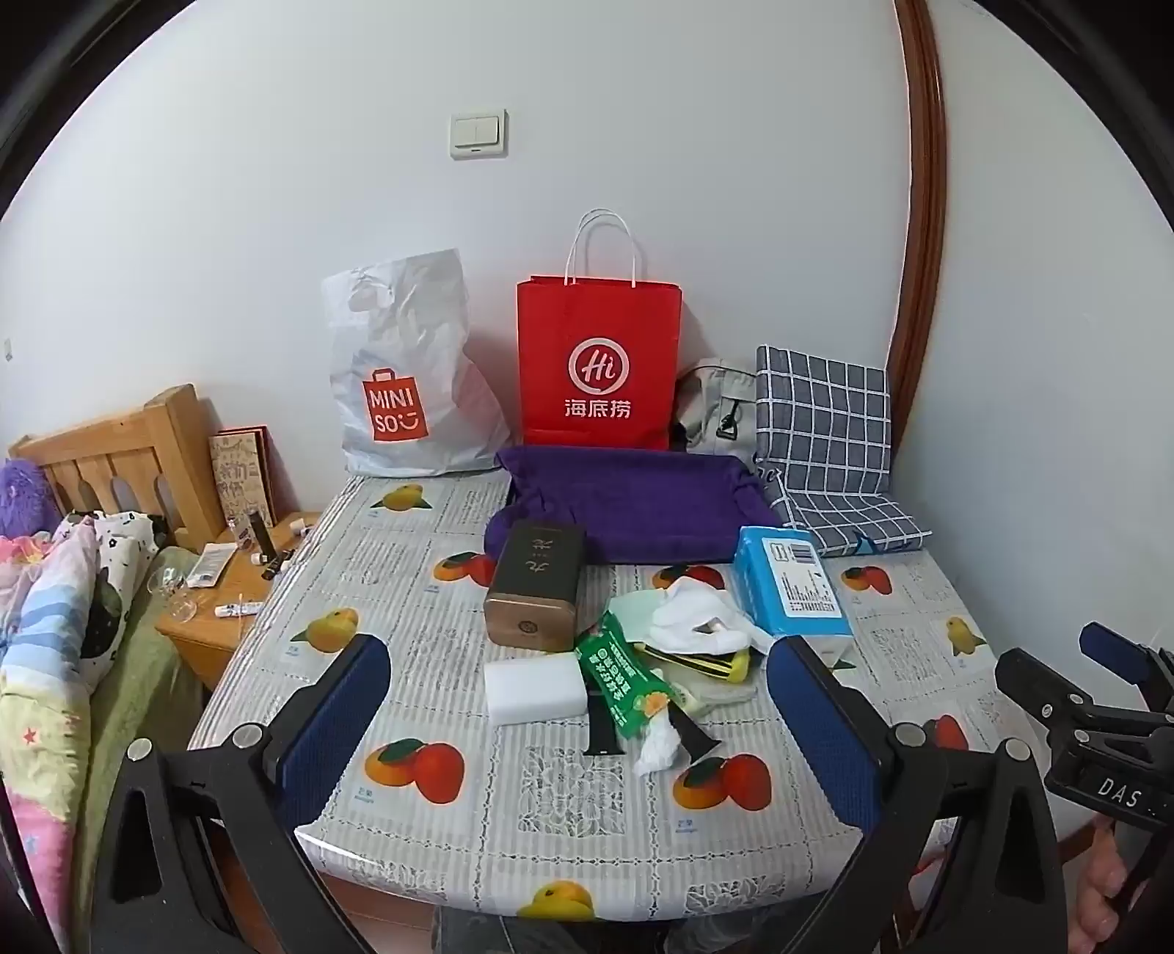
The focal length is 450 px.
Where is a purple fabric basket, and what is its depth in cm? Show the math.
Location: (642, 505)
Endpoints: (512, 501), (774, 513)
Size in pixels = √((774 − 512)² + (513 − 501)²) = 262 px
Physical size ≈ 34.3 cm
Depth = focal length × physical size ÷ size in pixels = 450 × 34.3 ÷ 262 = 58.9 cm
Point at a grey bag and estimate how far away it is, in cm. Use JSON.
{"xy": [715, 392], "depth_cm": 66.1}
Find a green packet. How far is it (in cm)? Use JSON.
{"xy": [633, 693], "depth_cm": 33.8}
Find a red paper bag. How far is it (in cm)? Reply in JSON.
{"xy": [596, 343], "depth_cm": 59.9}
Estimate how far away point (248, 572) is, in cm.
68.6
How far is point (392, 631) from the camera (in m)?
0.415
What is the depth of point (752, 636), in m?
0.357
